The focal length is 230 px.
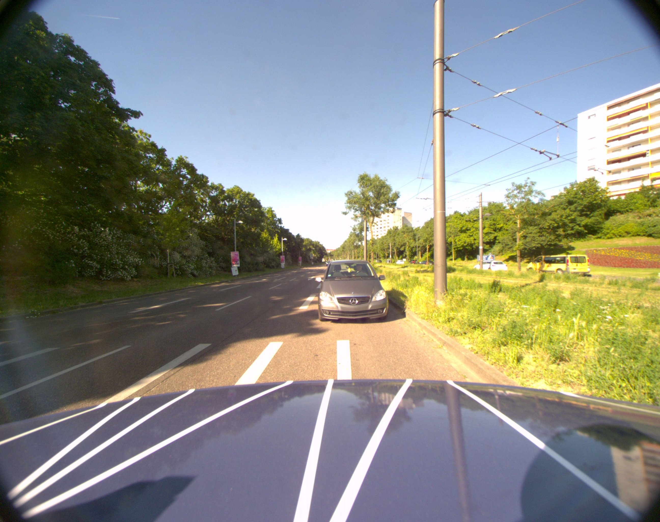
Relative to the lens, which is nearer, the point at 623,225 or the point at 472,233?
the point at 623,225

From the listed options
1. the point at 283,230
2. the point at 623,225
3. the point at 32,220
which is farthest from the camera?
the point at 283,230

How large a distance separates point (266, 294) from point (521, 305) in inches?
414

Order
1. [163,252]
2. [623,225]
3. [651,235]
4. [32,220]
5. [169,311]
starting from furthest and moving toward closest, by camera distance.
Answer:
[623,225], [651,235], [163,252], [32,220], [169,311]

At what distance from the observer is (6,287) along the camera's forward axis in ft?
33.2

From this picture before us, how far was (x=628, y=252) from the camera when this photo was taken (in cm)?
2948

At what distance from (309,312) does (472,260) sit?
170 feet

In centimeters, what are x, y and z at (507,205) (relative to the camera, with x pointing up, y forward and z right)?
(510, 2043, 1551)

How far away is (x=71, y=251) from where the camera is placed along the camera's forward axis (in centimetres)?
1280

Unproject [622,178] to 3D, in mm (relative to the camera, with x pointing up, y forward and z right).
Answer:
(20926, 57225, 72019)

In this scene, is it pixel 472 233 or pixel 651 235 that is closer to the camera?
pixel 651 235

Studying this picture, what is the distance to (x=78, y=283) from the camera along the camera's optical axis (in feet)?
41.9

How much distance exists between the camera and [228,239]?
29.1 meters

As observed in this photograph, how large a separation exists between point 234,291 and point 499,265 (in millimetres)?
25893

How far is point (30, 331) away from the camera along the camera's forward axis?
6504 millimetres

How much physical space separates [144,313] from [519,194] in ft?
85.6

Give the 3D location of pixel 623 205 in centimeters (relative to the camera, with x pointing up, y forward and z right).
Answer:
(915, 3628, 4573)

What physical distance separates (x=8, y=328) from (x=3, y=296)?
4182mm

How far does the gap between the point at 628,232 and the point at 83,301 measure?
58546mm

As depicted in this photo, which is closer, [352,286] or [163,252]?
[352,286]

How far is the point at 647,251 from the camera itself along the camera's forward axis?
1117 inches

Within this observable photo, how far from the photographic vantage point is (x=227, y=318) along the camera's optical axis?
732cm

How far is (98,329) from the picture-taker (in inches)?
254
